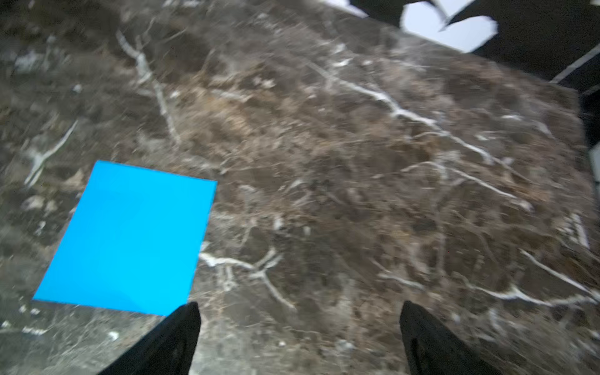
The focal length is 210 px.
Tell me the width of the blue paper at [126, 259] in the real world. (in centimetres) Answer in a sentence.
The estimated width of the blue paper at [126, 259] is 11.9cm.
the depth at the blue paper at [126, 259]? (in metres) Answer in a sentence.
Along the camera's viewing axis, the blue paper at [126, 259] is 0.191m out.
